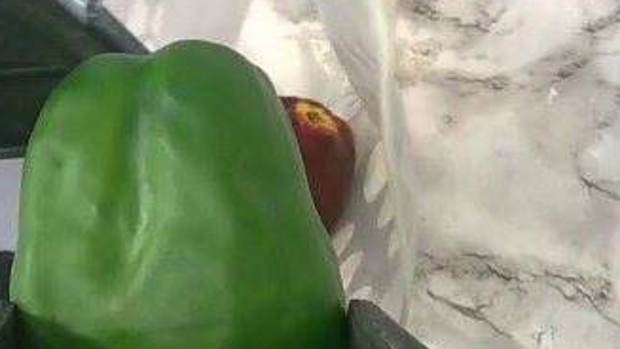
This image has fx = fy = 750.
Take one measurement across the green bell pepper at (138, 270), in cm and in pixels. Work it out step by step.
Real span: about 6.2 cm
Edges: (12, 280), (334, 256)
Span in the image = sqrt((334 - 12)^2 + (280 - 256)^2) = 323 px
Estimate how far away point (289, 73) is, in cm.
43.1
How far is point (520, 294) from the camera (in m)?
0.29
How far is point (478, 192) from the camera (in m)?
0.31
